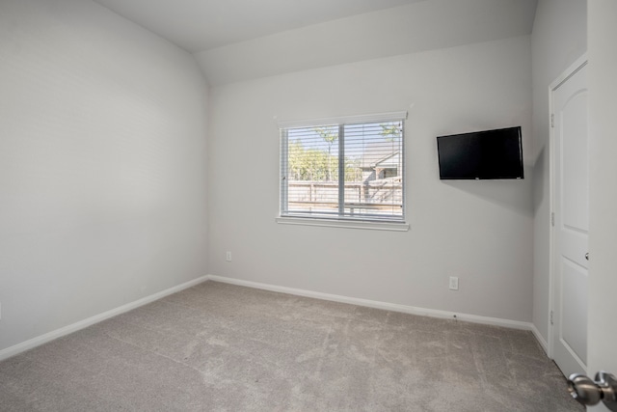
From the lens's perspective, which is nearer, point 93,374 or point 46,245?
point 93,374

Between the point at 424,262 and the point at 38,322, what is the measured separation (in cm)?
346

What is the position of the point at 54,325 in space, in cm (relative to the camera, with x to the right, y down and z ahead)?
(-215, 101, 250)

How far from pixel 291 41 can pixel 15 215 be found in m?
2.95

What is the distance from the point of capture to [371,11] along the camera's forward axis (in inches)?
109

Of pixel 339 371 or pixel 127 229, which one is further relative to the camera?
pixel 127 229

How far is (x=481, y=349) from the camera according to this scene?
235 cm

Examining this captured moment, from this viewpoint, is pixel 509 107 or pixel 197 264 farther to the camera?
pixel 197 264

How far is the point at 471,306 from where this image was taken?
2.86m

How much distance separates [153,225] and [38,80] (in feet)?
5.36

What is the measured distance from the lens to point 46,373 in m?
2.03

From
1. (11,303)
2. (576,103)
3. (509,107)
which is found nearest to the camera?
(576,103)

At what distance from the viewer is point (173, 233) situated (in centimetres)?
361

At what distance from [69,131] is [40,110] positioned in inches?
9.6

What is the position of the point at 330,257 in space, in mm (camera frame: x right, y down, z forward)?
(251, 592, 3420)

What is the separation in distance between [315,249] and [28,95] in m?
2.91

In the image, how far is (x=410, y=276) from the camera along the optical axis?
307cm

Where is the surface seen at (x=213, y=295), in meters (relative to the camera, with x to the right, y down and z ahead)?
(-1.13, 1.07, 3.53)

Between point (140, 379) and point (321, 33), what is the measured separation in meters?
3.40

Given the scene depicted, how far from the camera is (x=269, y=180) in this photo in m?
3.72

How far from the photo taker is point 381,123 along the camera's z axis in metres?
3.19

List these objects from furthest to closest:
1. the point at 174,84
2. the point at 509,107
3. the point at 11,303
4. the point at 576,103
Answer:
the point at 174,84 > the point at 509,107 > the point at 11,303 > the point at 576,103

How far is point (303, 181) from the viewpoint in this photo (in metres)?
3.64
